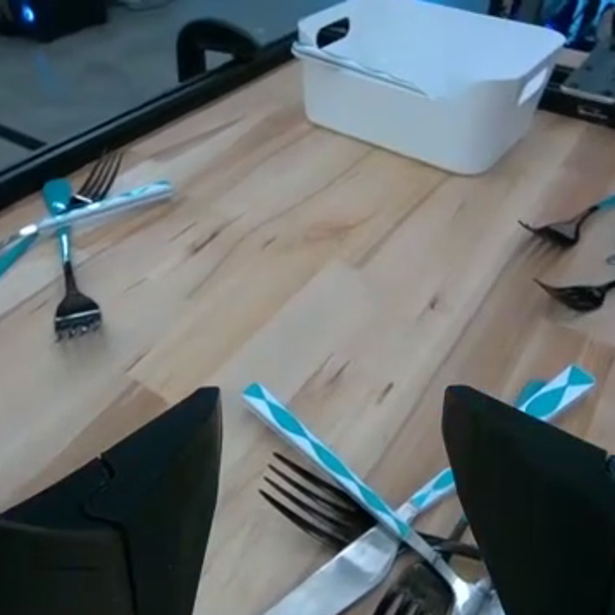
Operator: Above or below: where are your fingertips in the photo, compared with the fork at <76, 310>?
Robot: Below.
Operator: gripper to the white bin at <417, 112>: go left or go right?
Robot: Right.
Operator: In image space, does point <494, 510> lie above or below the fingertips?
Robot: Below.
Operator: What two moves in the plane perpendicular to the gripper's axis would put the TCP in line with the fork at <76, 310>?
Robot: 0.133 m left, then 0.054 m down.
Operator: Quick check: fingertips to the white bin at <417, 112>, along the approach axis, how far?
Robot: 0.371 m.
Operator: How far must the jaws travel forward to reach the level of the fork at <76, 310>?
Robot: 0.214 m.
